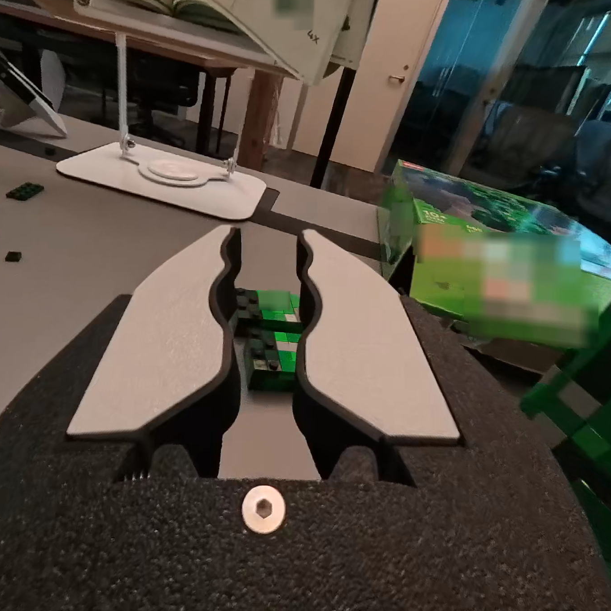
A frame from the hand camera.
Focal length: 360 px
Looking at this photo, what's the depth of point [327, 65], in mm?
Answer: 364 mm.
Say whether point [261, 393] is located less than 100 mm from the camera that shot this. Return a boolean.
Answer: False
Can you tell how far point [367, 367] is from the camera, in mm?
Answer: 79 mm.
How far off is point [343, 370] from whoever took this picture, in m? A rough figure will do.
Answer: 0.08 m.
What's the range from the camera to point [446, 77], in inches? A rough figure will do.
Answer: 128 in.
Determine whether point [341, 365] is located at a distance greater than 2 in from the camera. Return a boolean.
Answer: True
